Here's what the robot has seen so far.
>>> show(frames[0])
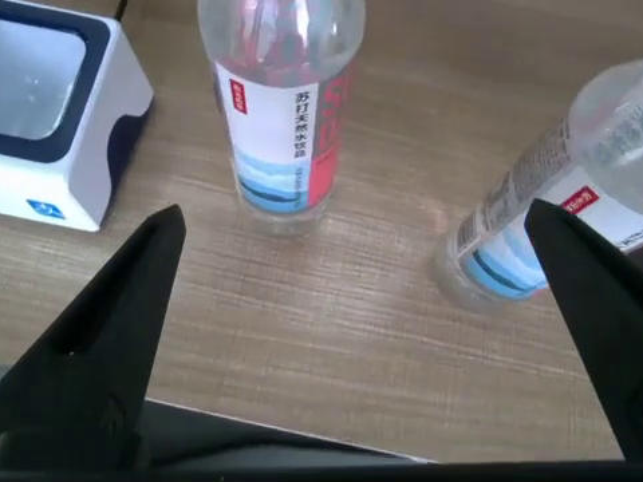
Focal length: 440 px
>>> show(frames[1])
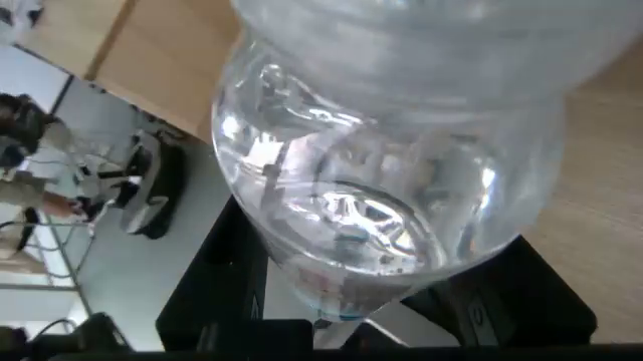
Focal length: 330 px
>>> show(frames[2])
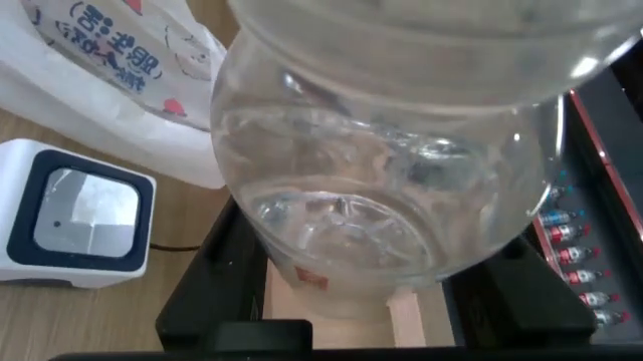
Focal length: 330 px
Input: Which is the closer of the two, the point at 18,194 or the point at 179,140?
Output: the point at 18,194
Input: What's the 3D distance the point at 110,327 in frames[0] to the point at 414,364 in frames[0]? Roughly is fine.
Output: 0.21 m
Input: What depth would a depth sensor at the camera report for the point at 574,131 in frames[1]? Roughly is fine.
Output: 0.35 m
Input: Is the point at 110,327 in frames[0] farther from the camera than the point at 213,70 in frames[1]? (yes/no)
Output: no
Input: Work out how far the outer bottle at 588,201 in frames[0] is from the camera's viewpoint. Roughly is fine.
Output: 0.14 m
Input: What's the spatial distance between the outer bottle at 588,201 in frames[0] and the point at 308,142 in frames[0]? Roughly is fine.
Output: 0.11 m
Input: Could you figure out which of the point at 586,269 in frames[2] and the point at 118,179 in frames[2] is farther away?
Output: the point at 586,269 in frames[2]
